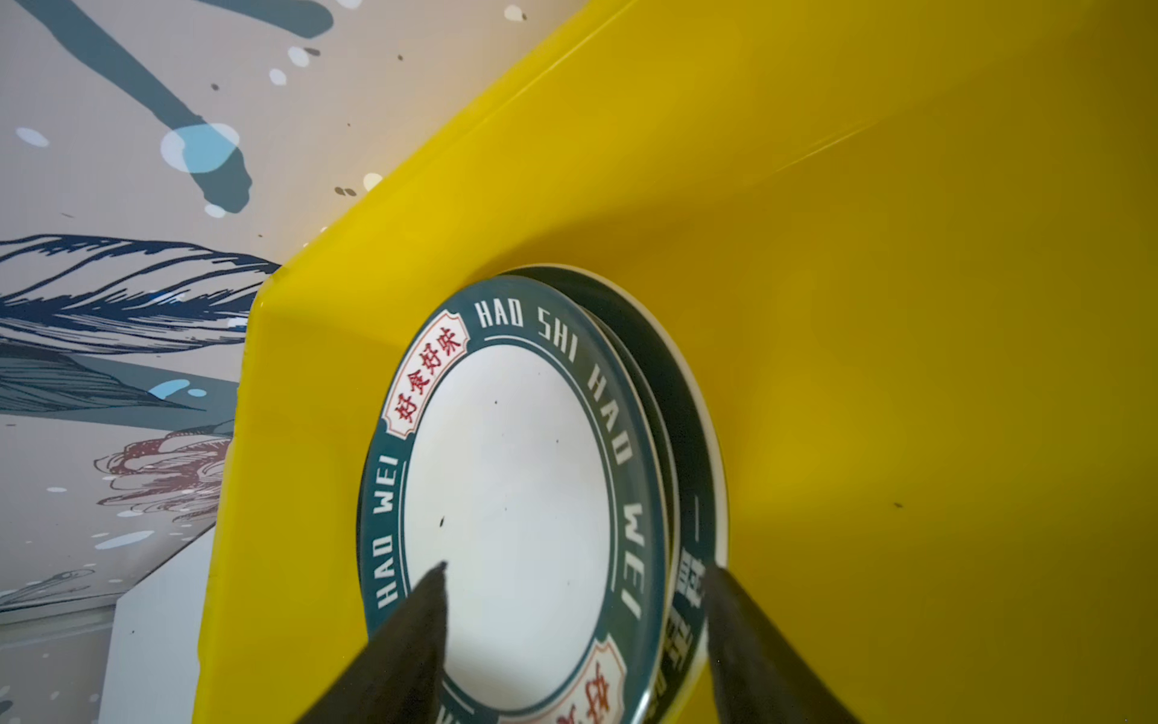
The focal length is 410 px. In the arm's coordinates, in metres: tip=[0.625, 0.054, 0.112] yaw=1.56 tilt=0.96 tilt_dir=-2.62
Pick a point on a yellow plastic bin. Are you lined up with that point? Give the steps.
Yellow plastic bin: pixel (862, 184)
Spot straight below the gripper: (632, 571)
Offset right in the picture: about 0.077 m
Offset up in the picture: about 0.120 m
Picture right, in the arm's axes = (cos(yaw), sin(yaw)) = (cos(1.56), sin(1.56)) = (0.011, 1.000)
Picture up, in the arm's axes = (-sin(yaw), cos(yaw)) = (-1.000, 0.011)
Move = offset right * picture right + offset up * picture up = 0.077 * (0.011, 1.000) + 0.120 * (-1.000, 0.011) = (-0.119, 0.078) m
New position = tip + move = (0.625, 0.054) + (-0.119, 0.078) = (0.506, 0.132) m
Distance to move = sqrt((-0.119)^2 + 0.078^2) = 0.142 m
Lined up (within 0.02 m)? 0.142 >= 0.02, so no
